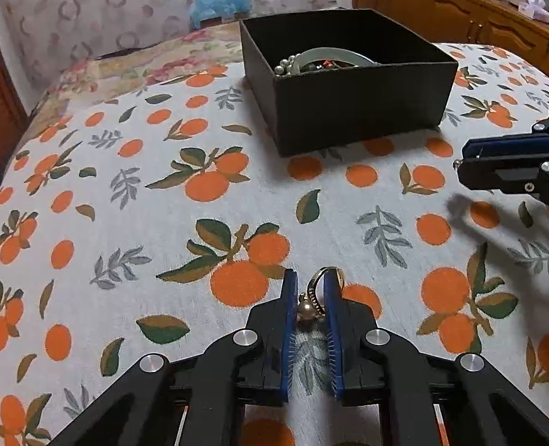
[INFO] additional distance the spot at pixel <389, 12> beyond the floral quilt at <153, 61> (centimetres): 48
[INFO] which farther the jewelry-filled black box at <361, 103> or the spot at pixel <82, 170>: spot at pixel <82, 170>
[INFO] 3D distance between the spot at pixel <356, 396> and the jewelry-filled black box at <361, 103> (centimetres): 16
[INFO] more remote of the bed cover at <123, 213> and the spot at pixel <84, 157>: spot at pixel <84, 157>
